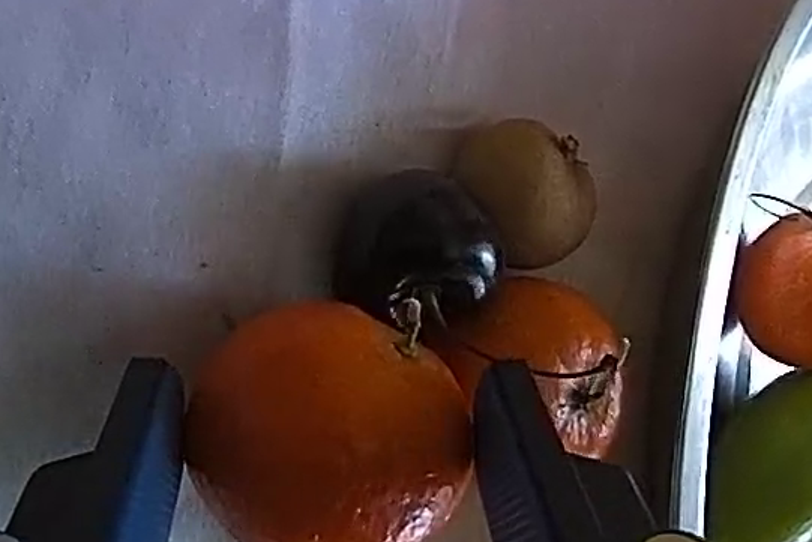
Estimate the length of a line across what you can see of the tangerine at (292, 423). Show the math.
Physical size ≈ 3.9 cm
Edge pixels: (198, 372), (454, 511)
Apparent size = √((454 - 198)² + (511 - 372)²) = 291 px
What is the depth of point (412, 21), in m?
0.159
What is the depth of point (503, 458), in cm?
10.4
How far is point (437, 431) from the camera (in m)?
0.117
